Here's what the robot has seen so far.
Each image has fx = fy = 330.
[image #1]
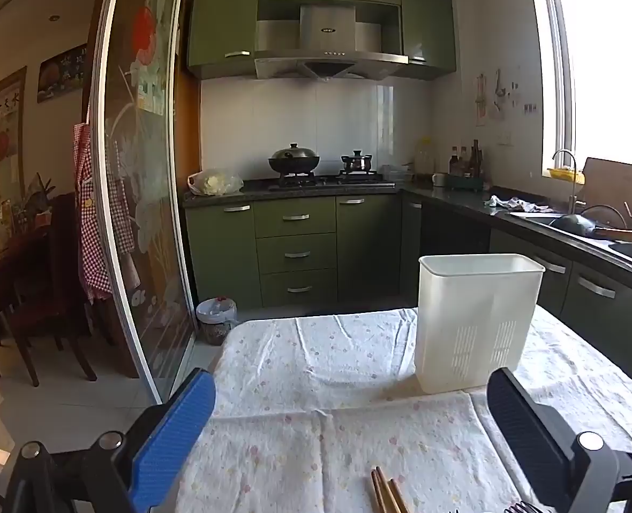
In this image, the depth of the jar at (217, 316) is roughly 69.4 inches.
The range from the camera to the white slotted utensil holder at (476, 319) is 12.7 inches.
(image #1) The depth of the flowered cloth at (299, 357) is 18.0 inches.
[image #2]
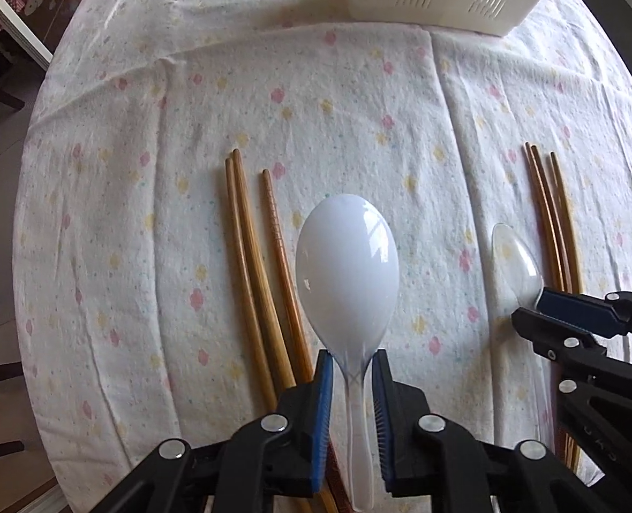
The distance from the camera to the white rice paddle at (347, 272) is 4.8 inches.
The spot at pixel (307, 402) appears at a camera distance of 3.5 inches.
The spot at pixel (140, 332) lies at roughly 6.3 inches from the camera.
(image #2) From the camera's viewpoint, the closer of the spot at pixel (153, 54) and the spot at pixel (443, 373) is the spot at pixel (443, 373).
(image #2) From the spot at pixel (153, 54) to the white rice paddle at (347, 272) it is 8.5 inches.
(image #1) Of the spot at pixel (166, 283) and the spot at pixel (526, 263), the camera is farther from the spot at pixel (166, 283).
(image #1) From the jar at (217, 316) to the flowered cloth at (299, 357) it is 55.9 inches.
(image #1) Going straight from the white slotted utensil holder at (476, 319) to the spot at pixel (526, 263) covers 4.1 inches.
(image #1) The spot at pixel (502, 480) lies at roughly 8.7 inches from the camera.
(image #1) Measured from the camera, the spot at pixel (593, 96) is 41.2 inches away.
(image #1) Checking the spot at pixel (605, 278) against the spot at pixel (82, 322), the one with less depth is the spot at pixel (605, 278).
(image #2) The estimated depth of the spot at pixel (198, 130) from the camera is 7.0 inches.
